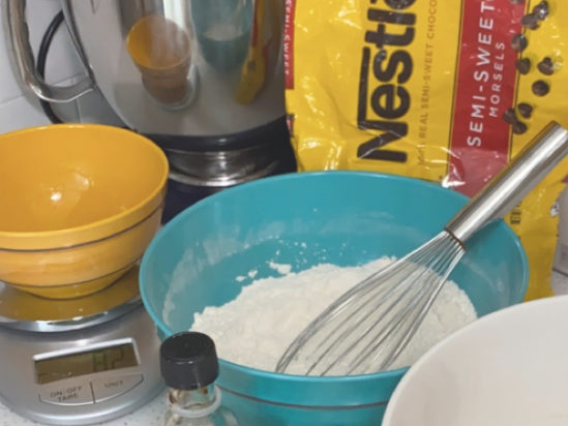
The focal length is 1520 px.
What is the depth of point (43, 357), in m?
0.957
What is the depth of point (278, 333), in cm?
93.5
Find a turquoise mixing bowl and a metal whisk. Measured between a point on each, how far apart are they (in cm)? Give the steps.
Turquoise mixing bowl: pixel (302, 244), depth ~ 101.9 cm
Metal whisk: pixel (414, 276), depth ~ 94.6 cm
Difference in the image plane ~ 7.8 cm
Depth difference = 101.9 - 94.6 = 7.3 cm
Distance = sqrt(difference in the image plane**2 + depth difference**2) = sqrt(7.8**2 + 7.3**2) = 10.7 cm
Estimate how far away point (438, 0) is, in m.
0.958
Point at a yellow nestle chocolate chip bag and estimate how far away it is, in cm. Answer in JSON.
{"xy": [446, 20], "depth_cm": 96.2}
